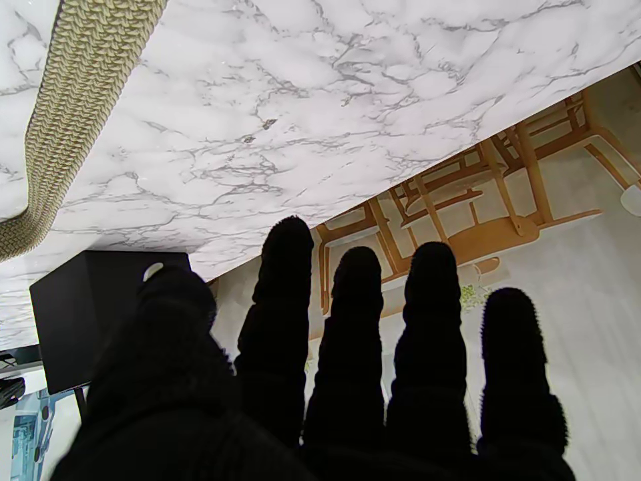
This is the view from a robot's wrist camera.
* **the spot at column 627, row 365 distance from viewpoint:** 0.493 meters
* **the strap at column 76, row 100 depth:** 0.209 meters
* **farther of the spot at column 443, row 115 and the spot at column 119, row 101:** the spot at column 443, row 115
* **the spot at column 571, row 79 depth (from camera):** 0.359 meters
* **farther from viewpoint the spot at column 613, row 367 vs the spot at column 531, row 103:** the spot at column 613, row 367
